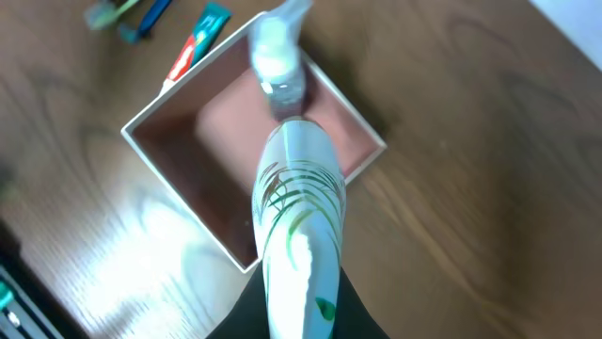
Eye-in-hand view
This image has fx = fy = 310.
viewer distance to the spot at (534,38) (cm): 41.8
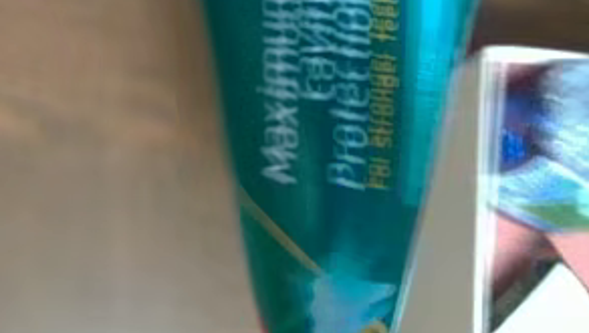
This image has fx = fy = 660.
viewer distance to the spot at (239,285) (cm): 28.9
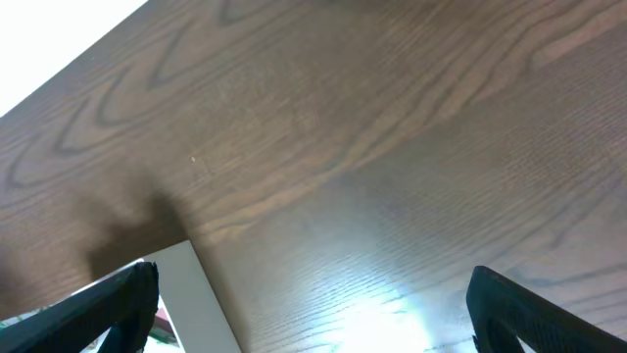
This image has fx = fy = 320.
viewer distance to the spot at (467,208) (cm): 35.9
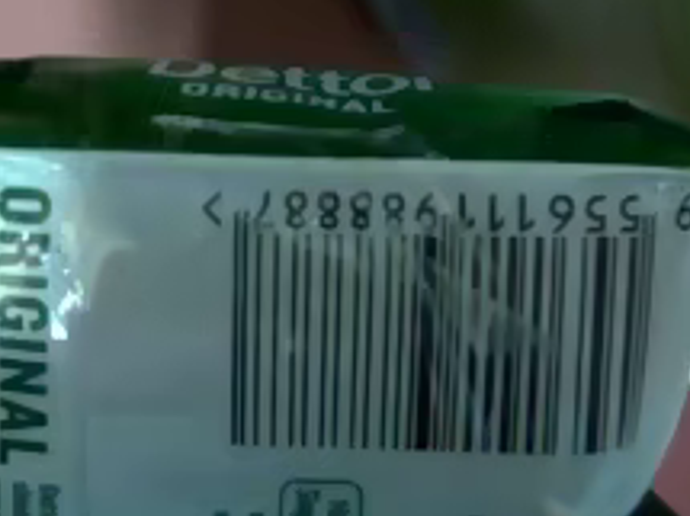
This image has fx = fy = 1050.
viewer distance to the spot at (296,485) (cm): 6.6
